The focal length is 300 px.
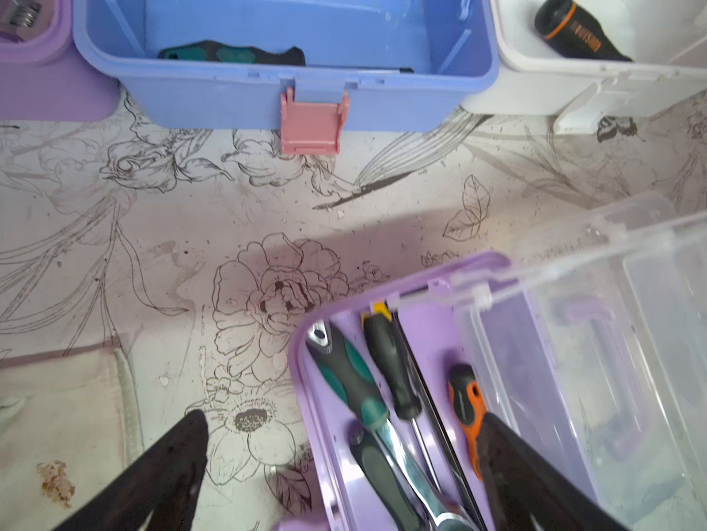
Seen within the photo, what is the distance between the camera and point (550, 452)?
209mm

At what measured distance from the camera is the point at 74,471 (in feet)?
0.61

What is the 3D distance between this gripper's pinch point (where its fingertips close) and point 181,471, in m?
0.05

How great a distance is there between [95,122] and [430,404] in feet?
1.08

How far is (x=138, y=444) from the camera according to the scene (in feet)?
0.66

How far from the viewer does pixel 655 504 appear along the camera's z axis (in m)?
0.28

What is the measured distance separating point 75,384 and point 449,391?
265 mm

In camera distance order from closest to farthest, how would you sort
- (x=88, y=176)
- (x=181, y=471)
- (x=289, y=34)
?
(x=181, y=471) → (x=88, y=176) → (x=289, y=34)

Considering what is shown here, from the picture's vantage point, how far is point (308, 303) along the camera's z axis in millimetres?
236

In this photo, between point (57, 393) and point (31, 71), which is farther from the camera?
point (57, 393)

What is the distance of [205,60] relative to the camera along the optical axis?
21.6 cm

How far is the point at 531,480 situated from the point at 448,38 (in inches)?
11.87

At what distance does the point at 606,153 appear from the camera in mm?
327

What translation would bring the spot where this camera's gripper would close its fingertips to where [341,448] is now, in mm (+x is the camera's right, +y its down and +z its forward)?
(-7, 80, 130)

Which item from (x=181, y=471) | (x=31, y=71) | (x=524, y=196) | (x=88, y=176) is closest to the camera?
(x=181, y=471)

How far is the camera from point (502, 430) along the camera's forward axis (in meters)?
0.09

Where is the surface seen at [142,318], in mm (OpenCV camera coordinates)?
(-151, 35, 210)

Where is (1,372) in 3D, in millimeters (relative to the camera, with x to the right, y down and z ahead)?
(-220, 63, 180)

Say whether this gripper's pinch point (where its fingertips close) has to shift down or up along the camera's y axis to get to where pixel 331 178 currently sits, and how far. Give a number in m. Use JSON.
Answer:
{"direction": "up", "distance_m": 0.119}

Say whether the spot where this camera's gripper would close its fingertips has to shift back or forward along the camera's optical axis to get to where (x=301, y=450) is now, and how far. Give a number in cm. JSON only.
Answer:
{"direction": "forward", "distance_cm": 12.5}

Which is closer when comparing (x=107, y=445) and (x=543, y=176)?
(x=107, y=445)

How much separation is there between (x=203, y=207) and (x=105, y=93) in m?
0.10

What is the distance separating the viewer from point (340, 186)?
25.4 cm

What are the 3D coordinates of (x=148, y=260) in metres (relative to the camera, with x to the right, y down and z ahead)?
(-0.151, -0.003, 0.215)

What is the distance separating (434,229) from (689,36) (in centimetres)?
34.0

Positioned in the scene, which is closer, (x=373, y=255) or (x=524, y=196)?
(x=373, y=255)
